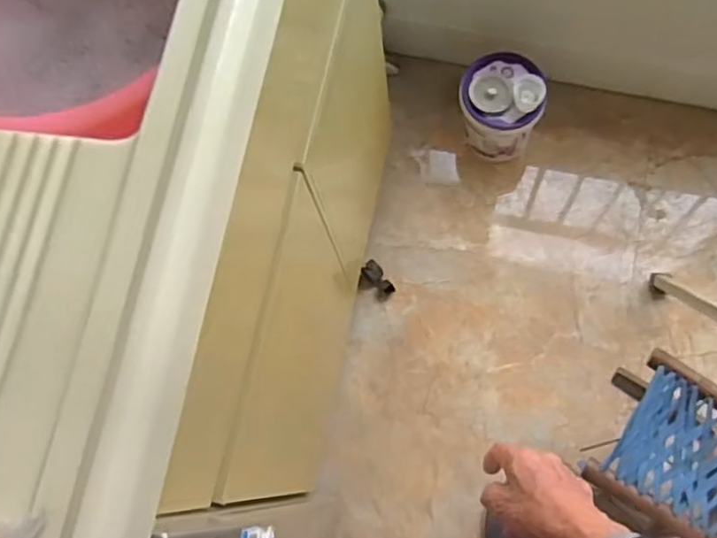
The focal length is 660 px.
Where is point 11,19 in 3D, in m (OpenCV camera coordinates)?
(-0.357, -0.258, 0.778)

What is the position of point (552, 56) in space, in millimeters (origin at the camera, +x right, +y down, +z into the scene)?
(401, -430, 1347)

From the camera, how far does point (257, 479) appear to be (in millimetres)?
1169

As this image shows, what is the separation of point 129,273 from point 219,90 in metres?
0.138

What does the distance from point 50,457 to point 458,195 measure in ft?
3.428

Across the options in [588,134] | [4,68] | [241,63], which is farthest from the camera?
[588,134]

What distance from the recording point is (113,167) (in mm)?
473

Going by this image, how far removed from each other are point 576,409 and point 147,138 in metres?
0.983

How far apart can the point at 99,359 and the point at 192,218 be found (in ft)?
0.346

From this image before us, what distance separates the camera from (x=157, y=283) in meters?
0.432

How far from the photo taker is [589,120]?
1.349 metres

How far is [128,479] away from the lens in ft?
1.327

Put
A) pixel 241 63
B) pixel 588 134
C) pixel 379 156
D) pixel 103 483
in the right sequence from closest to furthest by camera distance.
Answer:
pixel 103 483, pixel 241 63, pixel 379 156, pixel 588 134

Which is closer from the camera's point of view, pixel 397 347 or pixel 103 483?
pixel 103 483

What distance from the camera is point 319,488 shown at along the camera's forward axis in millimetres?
1169

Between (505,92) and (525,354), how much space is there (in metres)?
0.494

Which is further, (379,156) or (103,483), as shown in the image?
(379,156)

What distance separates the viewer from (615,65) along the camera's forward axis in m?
1.318

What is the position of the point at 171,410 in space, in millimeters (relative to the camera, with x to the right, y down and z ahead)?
(-115, 91, 433)

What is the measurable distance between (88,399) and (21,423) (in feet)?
0.138

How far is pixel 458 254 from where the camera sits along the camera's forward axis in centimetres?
132.3

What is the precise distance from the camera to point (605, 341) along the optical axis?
48.69 inches

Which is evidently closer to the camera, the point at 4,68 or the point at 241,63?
the point at 241,63
